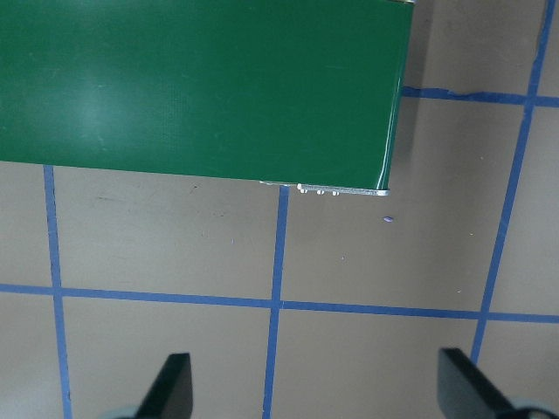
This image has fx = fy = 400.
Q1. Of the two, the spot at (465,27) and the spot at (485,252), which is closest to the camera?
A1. the spot at (465,27)

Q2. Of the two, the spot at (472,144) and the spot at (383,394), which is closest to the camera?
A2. the spot at (472,144)

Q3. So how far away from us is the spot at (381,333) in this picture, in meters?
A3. 0.468 metres

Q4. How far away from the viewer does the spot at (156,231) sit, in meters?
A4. 0.432 metres

